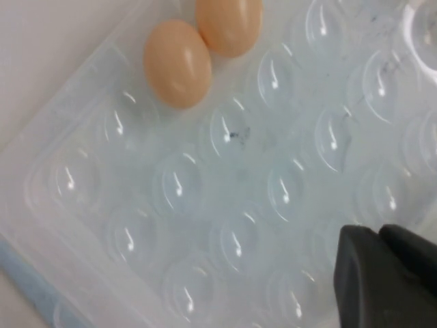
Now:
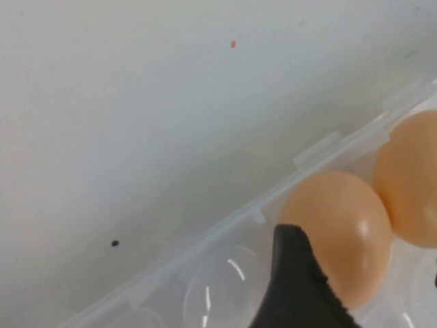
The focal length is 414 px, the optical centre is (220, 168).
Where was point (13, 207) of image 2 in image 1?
out of view
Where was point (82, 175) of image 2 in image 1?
[30, 64]
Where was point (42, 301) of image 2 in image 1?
[27, 149]
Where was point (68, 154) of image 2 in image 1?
[16, 51]
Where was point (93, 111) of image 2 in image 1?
[25, 18]
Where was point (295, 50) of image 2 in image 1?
out of view
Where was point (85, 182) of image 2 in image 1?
[33, 68]
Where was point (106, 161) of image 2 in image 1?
[43, 50]
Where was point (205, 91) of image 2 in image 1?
out of view
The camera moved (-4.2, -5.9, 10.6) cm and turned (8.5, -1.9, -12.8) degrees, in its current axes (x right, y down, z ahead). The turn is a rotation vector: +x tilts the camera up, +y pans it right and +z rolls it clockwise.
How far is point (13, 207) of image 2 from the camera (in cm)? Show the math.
In image 1: out of view, so can't triangulate
Estimated depth ~ 19.9 cm
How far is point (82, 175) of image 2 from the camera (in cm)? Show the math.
In image 1: (30, 64)
Lens distortion: small
With the camera's turn undone = (30, 64) rotated by (-8.5, 1.9, 12.8) degrees = (72, 92)
Disparity in y = 92 - 175 = -83 px
Pixels from centre = 92 - 168 = -76 px
Depth = (focal length * move down - pixels from centre * move ahead) / disparity = (414 * (-5.9) - (-76) * 10.6) / (-83) = (-2442.6 - (-805.6)) / (-83) = -1637 / (-83) = 19.7 cm
